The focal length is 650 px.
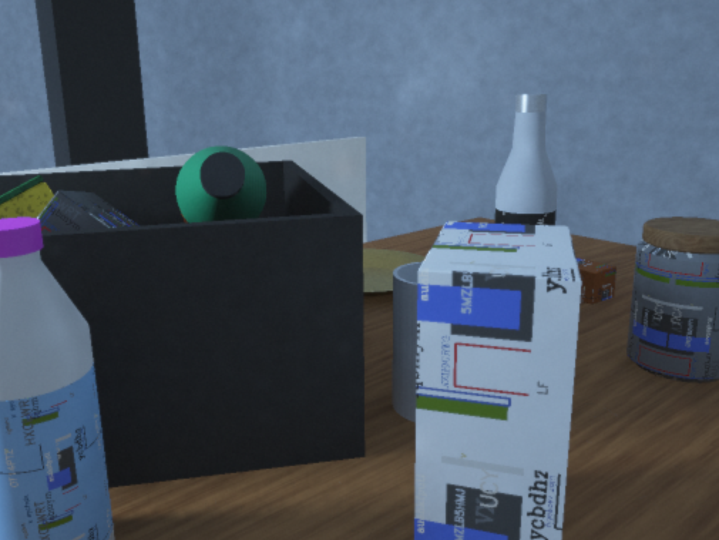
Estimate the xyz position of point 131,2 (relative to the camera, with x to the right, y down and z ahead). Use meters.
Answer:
(-0.631, -0.742, 1.710)

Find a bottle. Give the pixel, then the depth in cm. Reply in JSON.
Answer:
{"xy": [221, 184], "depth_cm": 42.0}

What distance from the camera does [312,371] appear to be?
42.5 cm

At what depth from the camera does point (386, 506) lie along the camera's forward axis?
403mm

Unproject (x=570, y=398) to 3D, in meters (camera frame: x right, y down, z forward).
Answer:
(0.087, 0.053, 0.283)

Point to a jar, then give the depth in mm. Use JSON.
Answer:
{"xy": [688, 298], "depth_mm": 543}

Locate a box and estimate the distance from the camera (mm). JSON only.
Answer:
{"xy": [493, 411], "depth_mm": 293}

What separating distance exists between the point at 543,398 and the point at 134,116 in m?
1.737

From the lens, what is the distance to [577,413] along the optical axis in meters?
0.515

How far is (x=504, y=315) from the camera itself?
0.918 ft

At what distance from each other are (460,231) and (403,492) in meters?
0.175

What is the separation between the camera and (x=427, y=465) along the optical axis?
0.309 m

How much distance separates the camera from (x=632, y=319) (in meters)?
0.590

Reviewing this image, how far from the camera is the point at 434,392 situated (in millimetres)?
298

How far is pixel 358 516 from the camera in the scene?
393 mm

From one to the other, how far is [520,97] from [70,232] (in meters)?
0.462
